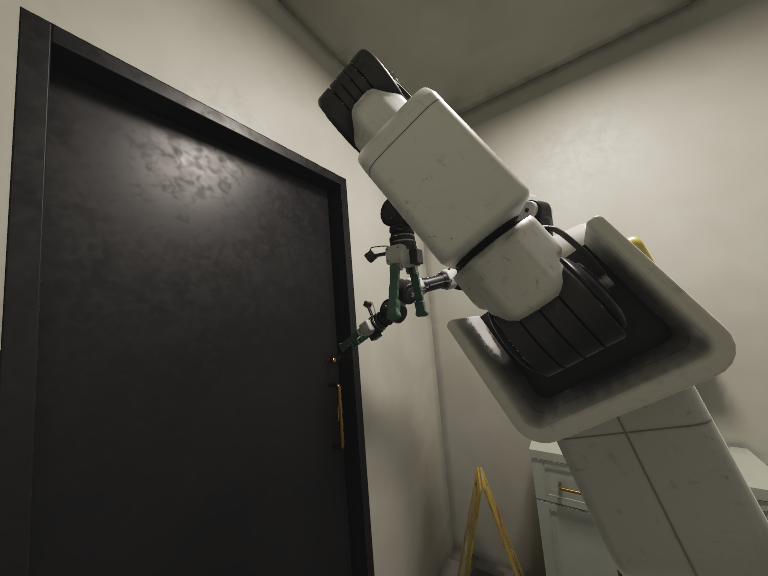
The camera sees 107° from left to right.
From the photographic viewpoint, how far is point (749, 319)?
3.604 ft

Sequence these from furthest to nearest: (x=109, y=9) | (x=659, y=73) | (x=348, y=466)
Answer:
(x=659, y=73) → (x=348, y=466) → (x=109, y=9)

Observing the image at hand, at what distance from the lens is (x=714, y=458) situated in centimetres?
31.5

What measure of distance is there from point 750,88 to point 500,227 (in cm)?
172.8

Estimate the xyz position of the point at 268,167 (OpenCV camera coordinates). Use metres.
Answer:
(-0.430, -0.448, 1.049)

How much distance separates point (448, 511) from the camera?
1.71m

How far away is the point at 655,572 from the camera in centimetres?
35.5

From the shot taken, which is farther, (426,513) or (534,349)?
(426,513)

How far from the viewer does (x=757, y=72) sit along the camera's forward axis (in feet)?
3.65

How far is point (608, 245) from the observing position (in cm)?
25.8

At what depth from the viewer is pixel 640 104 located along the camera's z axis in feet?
4.28

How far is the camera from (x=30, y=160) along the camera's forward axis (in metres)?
0.52

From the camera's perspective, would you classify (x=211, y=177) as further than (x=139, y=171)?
Yes

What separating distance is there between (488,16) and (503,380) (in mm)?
1583

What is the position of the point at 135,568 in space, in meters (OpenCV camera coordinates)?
(-0.551, 0.622, 0.626)

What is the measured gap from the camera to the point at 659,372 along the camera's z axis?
0.24 meters

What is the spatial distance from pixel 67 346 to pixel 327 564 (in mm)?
1105

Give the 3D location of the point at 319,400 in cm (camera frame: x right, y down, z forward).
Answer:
(-25.4, 44.2, 110.9)

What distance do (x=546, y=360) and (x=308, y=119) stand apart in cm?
123.6

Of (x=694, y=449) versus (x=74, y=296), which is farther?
(x=74, y=296)

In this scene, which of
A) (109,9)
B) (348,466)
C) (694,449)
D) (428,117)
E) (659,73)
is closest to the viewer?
(428,117)

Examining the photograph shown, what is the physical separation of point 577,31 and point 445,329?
1617 millimetres
